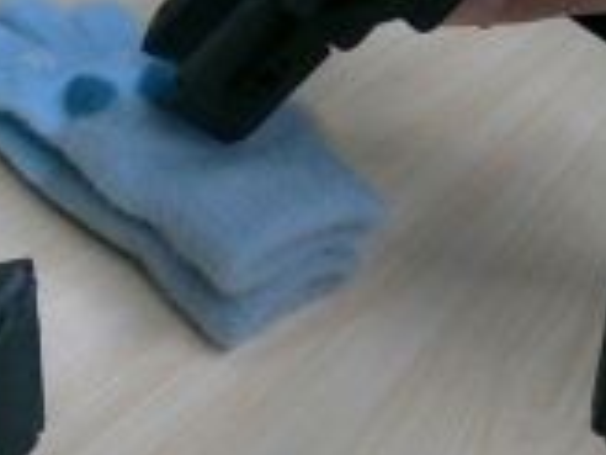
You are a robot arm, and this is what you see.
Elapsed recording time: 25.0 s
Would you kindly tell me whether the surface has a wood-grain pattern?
Yes, it has a wood-grain pattern.
Need to know if the surface at x=64, y=438 is further from the camera than the surface at x=371, y=282.
no
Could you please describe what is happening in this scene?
A soft, fuzzy light blue knitted item, which looks like a folded pair of gloves, lies on a pale surface with a wood-grain pattern. A black gripper-like device reaches in from the top and is over or touching the fabric. Parts of other dark objects show at the left and right edges.
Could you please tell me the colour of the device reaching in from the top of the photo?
It is black.
Is the surface at x=212, y=131 farther from the camera than the surface at x=537, y=27, or is it the other way around? Tell me briefly.
It would be the surface at x=537, y=27.
I need to know: is the surface at x=467, y=234 nearer the camera than the point seen at x=208, y=194 is?
no
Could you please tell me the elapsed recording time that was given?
25.0 s
